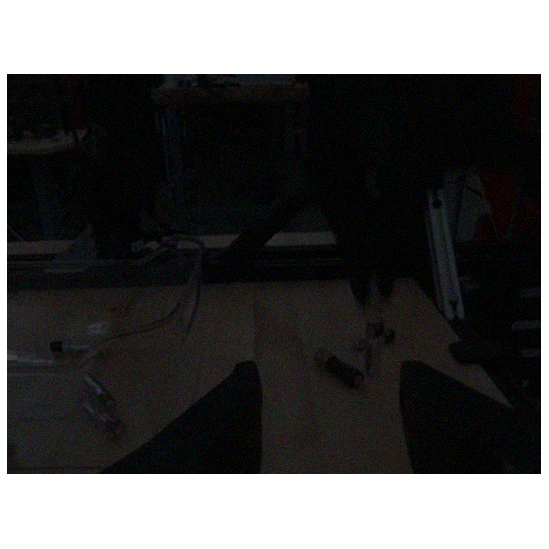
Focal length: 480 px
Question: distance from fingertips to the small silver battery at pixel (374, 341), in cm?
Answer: 29.9

